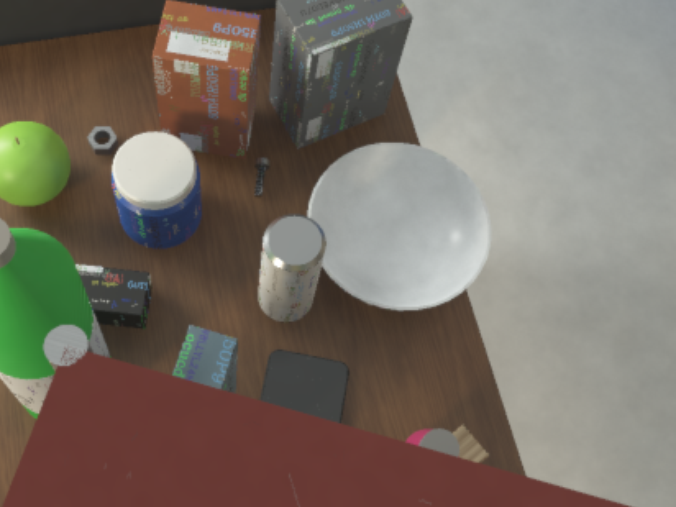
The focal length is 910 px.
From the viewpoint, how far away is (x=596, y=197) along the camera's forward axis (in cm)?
182.6

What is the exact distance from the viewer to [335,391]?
2.756 feet

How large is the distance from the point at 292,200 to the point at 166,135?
157 mm

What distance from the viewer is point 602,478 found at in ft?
5.241

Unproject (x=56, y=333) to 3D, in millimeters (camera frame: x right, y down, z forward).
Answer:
(-80, 23, 256)

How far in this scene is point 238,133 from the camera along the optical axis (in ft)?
2.929

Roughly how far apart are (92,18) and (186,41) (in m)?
0.229

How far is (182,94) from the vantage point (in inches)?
33.14

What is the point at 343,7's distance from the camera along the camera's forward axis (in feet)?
2.714

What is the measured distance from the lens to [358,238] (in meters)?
0.911

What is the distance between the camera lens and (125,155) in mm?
815

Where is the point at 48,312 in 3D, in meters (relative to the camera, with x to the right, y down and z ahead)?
(-0.192, 0.039, 0.594)
